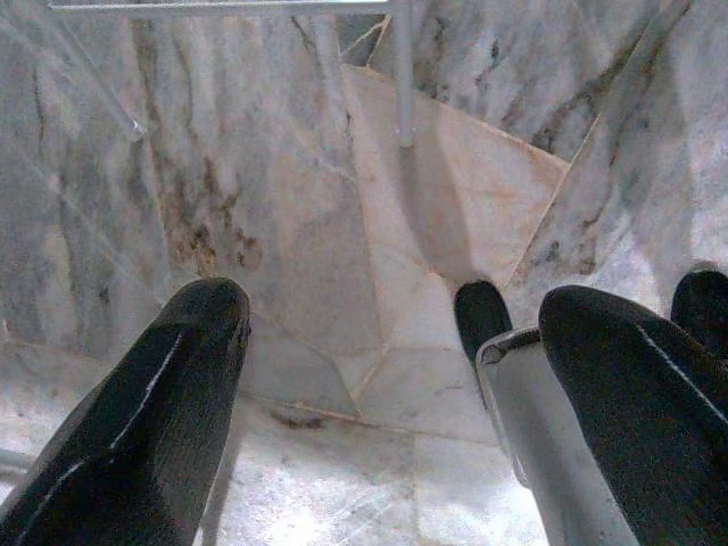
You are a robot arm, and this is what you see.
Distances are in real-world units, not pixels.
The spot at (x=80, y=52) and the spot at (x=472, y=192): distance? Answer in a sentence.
The distance from the spot at (x=80, y=52) to the spot at (x=472, y=192) is 0.624 meters.
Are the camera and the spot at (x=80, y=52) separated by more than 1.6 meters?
No
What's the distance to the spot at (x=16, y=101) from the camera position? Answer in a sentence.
Measured from the camera, the spot at (x=16, y=101) is 0.725 meters away.
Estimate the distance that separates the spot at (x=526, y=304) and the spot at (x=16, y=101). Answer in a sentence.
The distance of the spot at (x=526, y=304) from the spot at (x=16, y=101) is about 0.840 meters.
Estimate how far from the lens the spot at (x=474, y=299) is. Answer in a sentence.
The z-distance from the camera to the spot at (x=474, y=299) is 0.620 meters.
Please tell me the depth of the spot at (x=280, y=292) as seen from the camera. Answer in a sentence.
From where the picture was taken, the spot at (x=280, y=292) is about 0.675 meters away.
